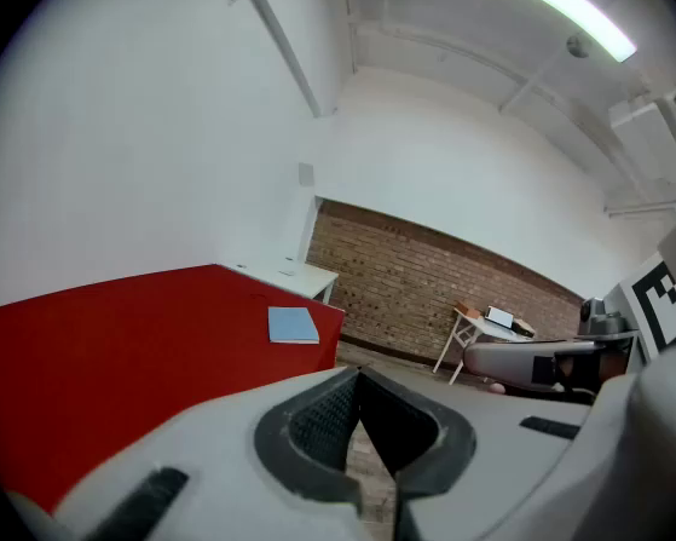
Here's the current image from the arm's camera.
### Which one is less deep in the scene, the point at (397, 190) or the point at (357, 288)?
Should be the point at (397, 190).

### Estimate depth: the point at (346, 350).
1.88 m from the camera.

### The point at (397, 190) and the point at (357, 340): distance?
About 1.64 m apart.

### How far does the point at (438, 275) lie from the point of view of this shot?
Somewhere near 1.72 m.

### distance from the point at (419, 309) to the point at (438, 275)?
About 0.42 m apart.

### please estimate depth for the point at (357, 340)
Roughly 1.98 m from the viewpoint.

